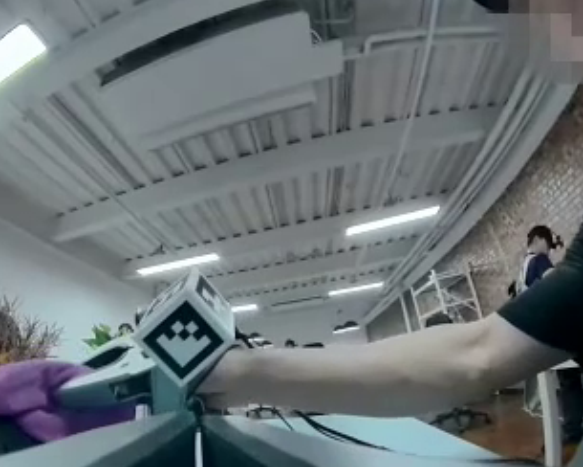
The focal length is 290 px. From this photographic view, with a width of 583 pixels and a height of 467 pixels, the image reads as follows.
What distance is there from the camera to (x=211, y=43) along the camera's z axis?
1.645 metres

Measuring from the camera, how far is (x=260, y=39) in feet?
5.679

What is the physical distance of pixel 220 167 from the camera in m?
3.175

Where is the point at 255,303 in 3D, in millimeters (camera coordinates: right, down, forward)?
(-676, 1365, 5528)

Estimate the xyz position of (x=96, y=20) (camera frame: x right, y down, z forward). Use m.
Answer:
(-1.211, -1.556, 1.473)

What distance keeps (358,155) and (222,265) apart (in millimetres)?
3237

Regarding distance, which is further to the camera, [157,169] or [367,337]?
[367,337]

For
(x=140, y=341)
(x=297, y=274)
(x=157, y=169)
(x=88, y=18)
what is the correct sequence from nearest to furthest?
(x=140, y=341) → (x=88, y=18) → (x=157, y=169) → (x=297, y=274)

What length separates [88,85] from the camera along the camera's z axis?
1859mm

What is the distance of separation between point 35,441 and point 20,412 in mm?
33

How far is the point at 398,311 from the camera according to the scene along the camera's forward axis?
6.432 metres

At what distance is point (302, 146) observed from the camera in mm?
3198

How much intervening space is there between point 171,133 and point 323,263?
403.9cm

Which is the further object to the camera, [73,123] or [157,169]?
[157,169]

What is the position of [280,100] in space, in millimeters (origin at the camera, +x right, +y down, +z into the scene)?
(-54, -1049, 2242)

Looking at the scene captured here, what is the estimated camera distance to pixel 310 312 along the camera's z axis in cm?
585.3

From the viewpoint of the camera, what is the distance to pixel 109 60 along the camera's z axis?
1494mm

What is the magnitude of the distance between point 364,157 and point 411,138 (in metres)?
0.572

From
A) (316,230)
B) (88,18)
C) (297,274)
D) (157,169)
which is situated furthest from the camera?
(297,274)

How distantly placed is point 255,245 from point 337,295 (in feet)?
7.208

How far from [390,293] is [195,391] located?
6.571m

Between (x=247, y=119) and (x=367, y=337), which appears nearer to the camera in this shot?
(x=247, y=119)

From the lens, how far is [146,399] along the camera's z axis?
0.225 m
